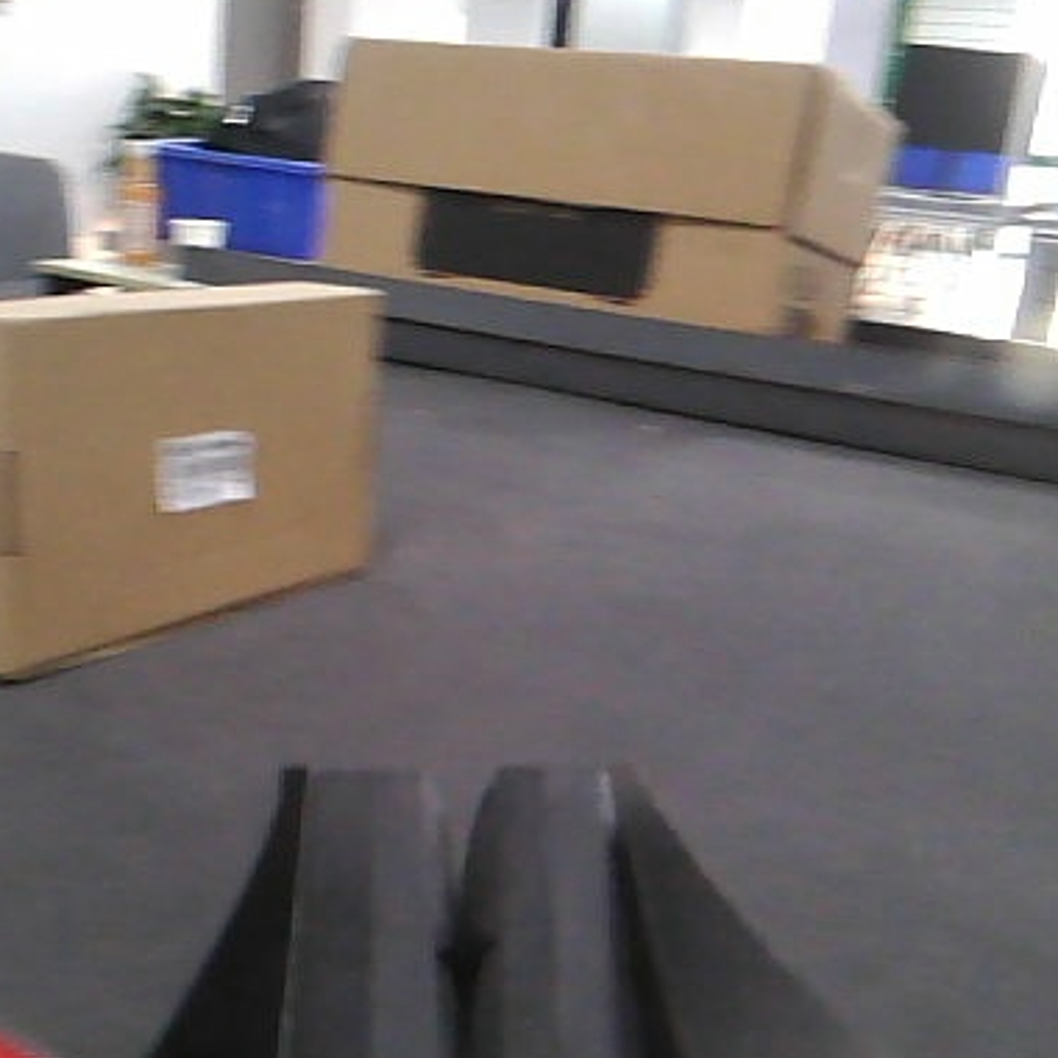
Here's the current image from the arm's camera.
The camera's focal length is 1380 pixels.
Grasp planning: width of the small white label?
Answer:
approx. 1.3 inches
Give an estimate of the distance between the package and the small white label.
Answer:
approx. 1.2 inches
